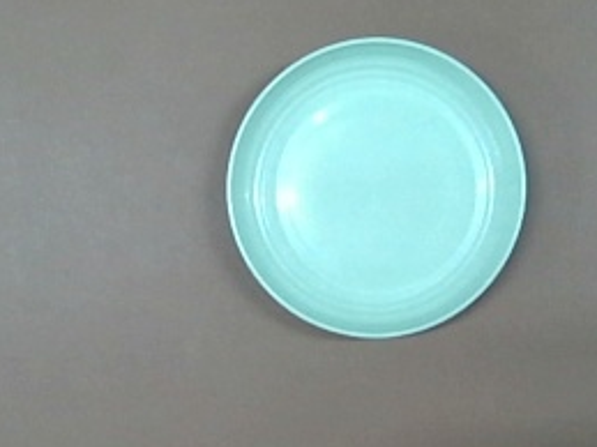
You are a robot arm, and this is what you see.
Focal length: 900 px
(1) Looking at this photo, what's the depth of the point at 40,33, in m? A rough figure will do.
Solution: 0.64
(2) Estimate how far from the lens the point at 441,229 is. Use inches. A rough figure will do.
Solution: 25
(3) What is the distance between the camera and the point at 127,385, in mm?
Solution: 630
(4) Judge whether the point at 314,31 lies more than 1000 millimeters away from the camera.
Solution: no
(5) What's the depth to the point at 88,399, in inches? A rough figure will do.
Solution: 25
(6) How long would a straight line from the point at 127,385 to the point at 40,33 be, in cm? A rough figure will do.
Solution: 25
